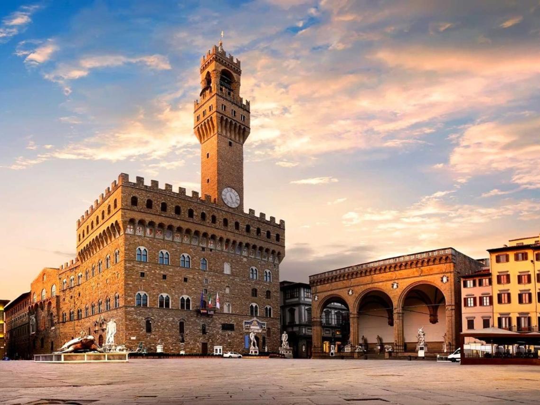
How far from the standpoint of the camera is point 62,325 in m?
67.1

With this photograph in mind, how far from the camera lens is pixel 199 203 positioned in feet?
195

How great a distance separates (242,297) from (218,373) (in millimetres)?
41192

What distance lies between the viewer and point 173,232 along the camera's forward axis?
56.4m

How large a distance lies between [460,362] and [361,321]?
3133cm

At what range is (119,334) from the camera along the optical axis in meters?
50.5

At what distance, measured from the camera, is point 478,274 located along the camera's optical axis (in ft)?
161

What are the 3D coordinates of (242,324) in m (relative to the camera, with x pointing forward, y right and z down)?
(61.38, -3.08, 13.59)

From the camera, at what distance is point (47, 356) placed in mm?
39977

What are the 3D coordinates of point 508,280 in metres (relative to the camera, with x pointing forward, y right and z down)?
(47.26, 20.71, 6.81)

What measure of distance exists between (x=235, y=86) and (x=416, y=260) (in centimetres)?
3268

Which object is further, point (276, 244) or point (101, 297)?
point (276, 244)

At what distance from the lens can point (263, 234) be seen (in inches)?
2627

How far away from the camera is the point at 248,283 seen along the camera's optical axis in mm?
63404

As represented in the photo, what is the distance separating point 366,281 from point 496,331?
2374 cm

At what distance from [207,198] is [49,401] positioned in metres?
52.9

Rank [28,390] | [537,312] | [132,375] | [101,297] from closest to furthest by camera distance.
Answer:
[28,390], [132,375], [537,312], [101,297]

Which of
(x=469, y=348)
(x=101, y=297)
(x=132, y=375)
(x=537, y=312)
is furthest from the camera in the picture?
(x=101, y=297)

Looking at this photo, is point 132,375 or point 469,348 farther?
point 469,348

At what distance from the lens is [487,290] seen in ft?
159

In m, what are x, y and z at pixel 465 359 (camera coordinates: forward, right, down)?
(35.14, 12.59, 10.14)

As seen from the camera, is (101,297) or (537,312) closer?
(537,312)

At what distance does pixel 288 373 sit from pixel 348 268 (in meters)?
40.4
